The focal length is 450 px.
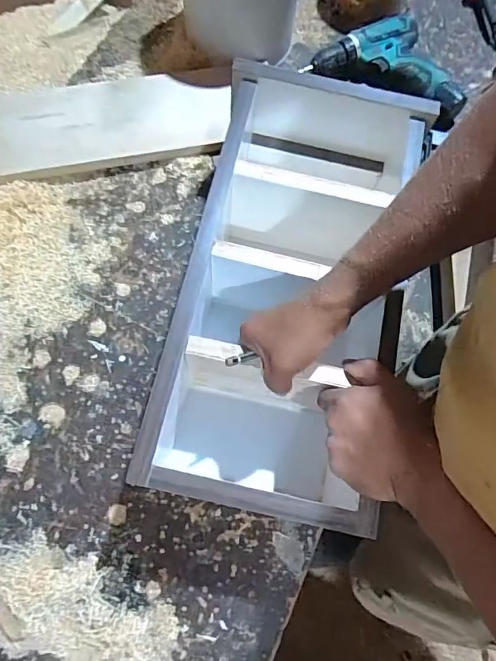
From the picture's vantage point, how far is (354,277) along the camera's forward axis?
0.355 metres

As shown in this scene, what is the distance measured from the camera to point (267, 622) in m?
0.471

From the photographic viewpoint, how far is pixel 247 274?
1.538ft

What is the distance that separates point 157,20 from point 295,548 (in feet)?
2.815

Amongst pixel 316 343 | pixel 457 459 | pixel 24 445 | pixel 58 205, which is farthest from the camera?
pixel 58 205

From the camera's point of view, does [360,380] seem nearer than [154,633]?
Yes

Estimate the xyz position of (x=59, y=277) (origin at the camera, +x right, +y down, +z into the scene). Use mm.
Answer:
(-248, -70, 589)

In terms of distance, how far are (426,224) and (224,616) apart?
0.435 m

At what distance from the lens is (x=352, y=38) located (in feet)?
2.265

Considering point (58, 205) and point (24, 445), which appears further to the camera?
point (58, 205)

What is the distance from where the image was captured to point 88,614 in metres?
0.465

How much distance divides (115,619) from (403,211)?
1.578 feet

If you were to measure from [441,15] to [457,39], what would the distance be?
0.186ft

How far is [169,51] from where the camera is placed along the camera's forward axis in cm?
71.2

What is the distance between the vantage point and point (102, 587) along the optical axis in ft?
1.557

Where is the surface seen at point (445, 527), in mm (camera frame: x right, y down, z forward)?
(140, 140, 318)

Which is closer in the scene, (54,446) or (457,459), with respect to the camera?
(457,459)

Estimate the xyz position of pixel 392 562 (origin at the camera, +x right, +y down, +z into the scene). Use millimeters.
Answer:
(167, 267, 517)

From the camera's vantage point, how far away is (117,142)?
0.644 m

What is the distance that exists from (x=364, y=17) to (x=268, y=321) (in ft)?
2.307

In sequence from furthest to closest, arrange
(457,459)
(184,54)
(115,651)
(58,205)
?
1. (184,54)
2. (58,205)
3. (115,651)
4. (457,459)

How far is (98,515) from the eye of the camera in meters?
0.500

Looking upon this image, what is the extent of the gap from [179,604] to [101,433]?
0.204 m
